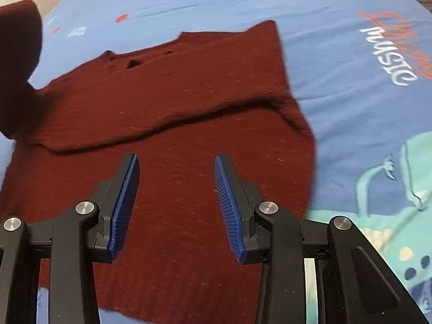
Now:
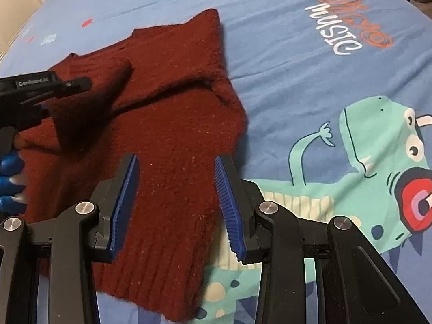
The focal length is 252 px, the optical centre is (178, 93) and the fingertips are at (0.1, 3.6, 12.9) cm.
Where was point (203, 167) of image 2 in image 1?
[276, 198]
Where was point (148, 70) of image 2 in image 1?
[205, 81]
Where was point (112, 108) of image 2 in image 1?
[164, 119]
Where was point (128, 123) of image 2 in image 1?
[183, 139]
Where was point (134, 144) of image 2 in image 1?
[192, 165]
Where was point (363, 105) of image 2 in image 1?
[420, 139]
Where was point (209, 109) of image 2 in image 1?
[278, 133]
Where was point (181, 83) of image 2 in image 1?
[247, 101]
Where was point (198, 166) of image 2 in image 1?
[270, 195]
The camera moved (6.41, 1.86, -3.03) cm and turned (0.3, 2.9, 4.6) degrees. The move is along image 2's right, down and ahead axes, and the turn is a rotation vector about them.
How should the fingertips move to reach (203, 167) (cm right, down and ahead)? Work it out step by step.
Same point in image 1: (276, 198)
Lens distortion: too large to triangulate
Depth ≈ 24.3 cm
Right of the camera ≈ 2.5 cm
Down from the camera ≈ 7.3 cm
From the fingertips = (right, down, depth) − fingertips = (2.5, 7.3, 24.3) − (0.1, 3.6, 12.9) = (2.4, 3.7, 11.4) cm
Is that point where the fingertips would close? no
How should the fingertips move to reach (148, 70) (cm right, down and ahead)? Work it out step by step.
Same point in image 1: (205, 81)
Lens distortion: small
With the camera's turn undone = (205, 81) rotated by (-0.3, -2.9, -4.6) degrees = (191, 81)
Disparity in x = 191 − 148 = 43 px
Pixels from centre = 191 − 178 = 13 px
Depth = (focal length × move right − pixels from centre × move ahead) / disparity = (252 × 6.41 − 13 × (-3.03)) / 43 = (1615.32 − (-39.39)) / 43 = 1654.71 / 43 = 38.5 cm
Right of the camera = (x − centre x) × depth / focal length = (148 − 178) × 38.5 / 252 = -4.6 cm
Down from the camera = (y − centre y) × depth / focal length = (70 − 93) × 38.5 / 252 = -3.5 cm
From the fingertips = (right, down, depth) − fingertips = (-4.6, -3.5, 38.5) − (0.1, 3.6, 12.9) = (-4.7, -7.1, 25.6) cm
Is that point where the fingertips would close? no
